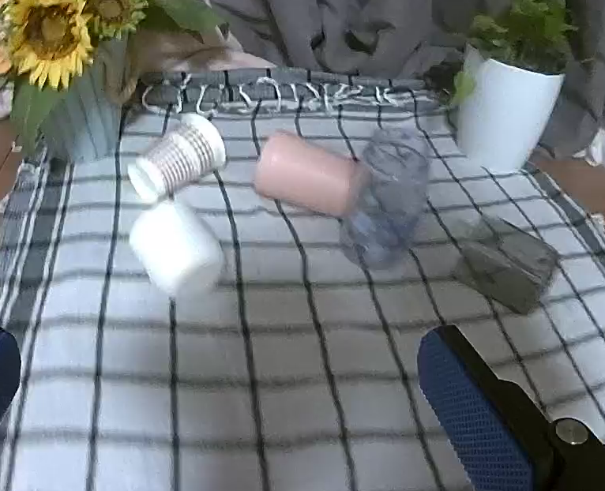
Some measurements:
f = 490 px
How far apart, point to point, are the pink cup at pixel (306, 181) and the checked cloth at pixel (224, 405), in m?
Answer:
The distance is about 0.241 m.
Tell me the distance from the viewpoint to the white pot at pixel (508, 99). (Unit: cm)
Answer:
That's 54.9 cm.
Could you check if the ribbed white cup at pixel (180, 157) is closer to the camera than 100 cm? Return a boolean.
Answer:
true
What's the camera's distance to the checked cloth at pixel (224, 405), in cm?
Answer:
About 34.3 cm.
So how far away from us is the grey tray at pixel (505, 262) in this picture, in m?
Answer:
Maybe 0.429 m.
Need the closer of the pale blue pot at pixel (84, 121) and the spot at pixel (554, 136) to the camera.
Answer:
Should be the pale blue pot at pixel (84, 121).
